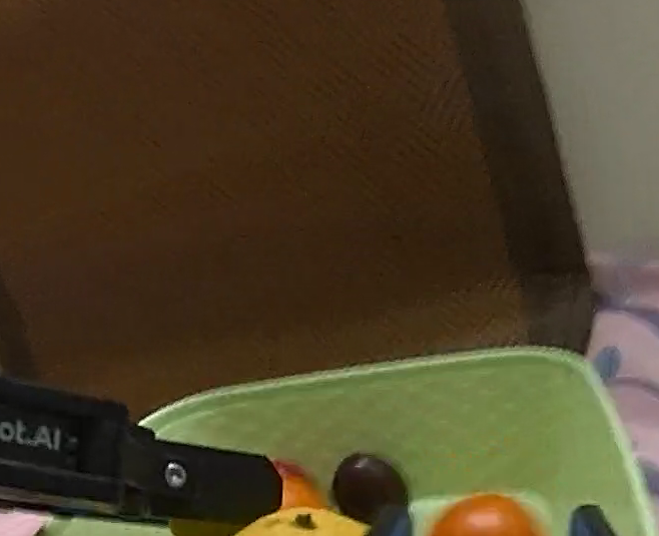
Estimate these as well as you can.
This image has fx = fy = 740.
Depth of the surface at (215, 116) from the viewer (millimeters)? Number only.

382

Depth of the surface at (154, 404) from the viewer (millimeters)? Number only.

433

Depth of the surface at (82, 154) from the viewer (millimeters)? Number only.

410

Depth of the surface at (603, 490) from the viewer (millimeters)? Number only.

181

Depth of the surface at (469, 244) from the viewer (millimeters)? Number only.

365

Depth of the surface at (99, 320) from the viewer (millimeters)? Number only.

436

